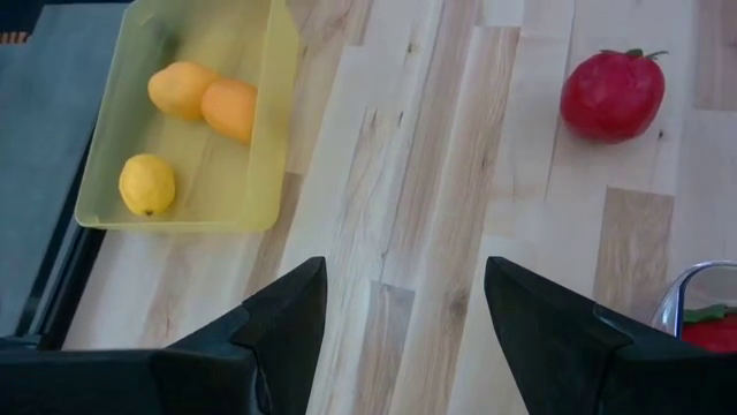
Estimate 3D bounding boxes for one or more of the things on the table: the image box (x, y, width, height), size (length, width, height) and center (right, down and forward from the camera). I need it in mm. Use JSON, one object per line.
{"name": "red tomato", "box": [561, 50, 106, 94], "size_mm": [61, 55, 64], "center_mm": [178, -74, 279]}

